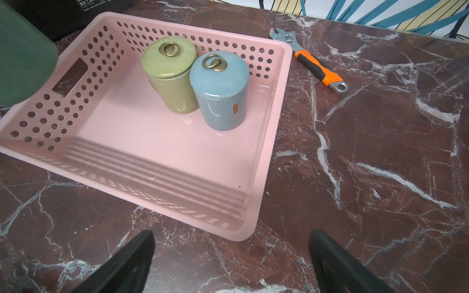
> Can you estimate how wide the blue tea canister at [218, 71] actually is? Round it.
3 inches
> Give me the depth of the blue tea canister at [218, 71]. Round it.
8 inches
